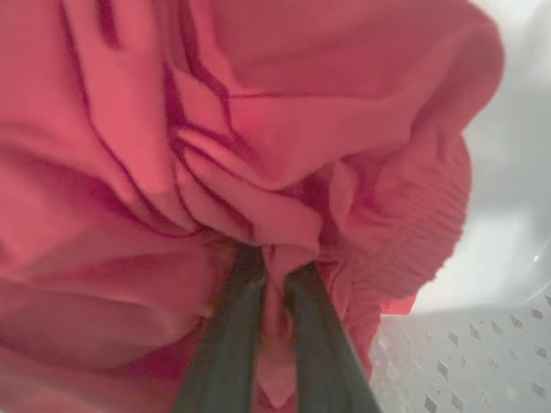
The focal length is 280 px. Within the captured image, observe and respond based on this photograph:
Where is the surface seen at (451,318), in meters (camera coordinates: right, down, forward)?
(0.108, 0.069, 0.169)

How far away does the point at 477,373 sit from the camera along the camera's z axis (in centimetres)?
14.3

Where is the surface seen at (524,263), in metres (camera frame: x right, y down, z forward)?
(0.133, 0.031, 0.144)

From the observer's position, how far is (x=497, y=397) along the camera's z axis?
0.429 feet

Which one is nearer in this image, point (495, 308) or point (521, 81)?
point (521, 81)

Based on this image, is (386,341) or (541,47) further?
(386,341)

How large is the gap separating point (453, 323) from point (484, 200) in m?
0.077

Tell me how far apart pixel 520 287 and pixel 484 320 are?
28 mm

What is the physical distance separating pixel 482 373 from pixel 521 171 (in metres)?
0.106

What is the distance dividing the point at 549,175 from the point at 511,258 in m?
0.049

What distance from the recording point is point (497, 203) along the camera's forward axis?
14.3 centimetres

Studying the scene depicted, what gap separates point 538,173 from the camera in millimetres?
129

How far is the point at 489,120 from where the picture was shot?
132 millimetres

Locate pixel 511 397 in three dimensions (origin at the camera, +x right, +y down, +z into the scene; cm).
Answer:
(11.3, 9.2, 12.8)

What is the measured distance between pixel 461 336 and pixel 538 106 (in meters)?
0.129

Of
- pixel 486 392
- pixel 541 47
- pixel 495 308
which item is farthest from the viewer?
pixel 495 308

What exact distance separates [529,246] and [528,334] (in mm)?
46

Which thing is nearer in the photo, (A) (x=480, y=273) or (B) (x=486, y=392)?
(B) (x=486, y=392)

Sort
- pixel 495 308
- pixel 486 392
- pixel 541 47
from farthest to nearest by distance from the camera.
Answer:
pixel 495 308
pixel 486 392
pixel 541 47

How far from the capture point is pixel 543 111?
0.121 metres

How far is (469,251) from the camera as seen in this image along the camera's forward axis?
0.510 feet

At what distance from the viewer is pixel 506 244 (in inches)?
5.83

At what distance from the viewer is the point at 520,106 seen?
0.125 metres
